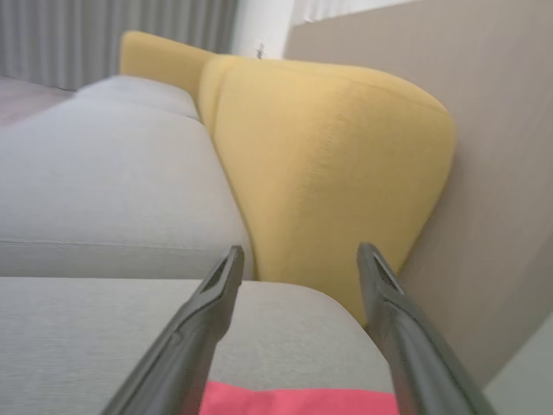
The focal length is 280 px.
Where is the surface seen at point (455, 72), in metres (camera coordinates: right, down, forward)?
(0.371, -0.280, 0.576)

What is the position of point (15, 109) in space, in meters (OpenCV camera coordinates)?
(-1.765, -0.663, 2.026)

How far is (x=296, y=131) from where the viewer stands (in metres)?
0.523

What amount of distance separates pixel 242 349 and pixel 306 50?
1.342 meters

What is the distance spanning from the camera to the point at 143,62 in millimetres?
2397

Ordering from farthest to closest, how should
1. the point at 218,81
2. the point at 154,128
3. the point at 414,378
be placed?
the point at 218,81 > the point at 154,128 > the point at 414,378

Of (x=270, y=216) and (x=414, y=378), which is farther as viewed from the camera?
(x=270, y=216)

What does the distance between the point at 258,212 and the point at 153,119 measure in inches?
28.17

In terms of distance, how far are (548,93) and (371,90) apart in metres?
0.276

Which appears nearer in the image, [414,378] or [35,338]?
[414,378]

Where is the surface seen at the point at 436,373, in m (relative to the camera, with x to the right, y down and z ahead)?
(0.034, 0.036, 0.056)

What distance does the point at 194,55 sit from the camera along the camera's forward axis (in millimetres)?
2424

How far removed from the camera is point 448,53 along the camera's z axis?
23.59 inches

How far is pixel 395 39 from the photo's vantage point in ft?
2.504

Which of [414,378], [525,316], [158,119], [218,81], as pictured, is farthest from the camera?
[218,81]

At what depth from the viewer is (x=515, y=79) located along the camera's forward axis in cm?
46.4

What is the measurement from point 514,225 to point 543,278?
100 millimetres

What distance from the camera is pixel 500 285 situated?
44.6 centimetres

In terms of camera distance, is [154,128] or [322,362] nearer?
[322,362]

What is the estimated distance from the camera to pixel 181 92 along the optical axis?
7.164ft

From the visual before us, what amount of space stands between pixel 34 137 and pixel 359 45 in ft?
3.002

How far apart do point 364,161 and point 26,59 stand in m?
3.670

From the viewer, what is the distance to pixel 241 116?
97.4 cm
